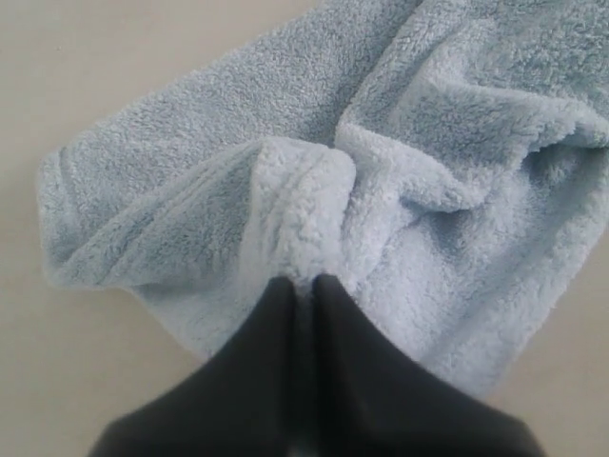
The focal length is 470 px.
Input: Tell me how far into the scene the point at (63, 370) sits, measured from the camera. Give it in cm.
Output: 26.7 centimeters.
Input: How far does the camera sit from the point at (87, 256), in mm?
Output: 227 millimeters.
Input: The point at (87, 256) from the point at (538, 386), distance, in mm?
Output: 223 millimeters.
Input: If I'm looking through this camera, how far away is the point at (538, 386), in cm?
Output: 22.2 centimeters.
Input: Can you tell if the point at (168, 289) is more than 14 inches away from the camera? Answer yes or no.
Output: No.
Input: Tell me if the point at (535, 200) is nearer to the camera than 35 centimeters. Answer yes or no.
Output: Yes.
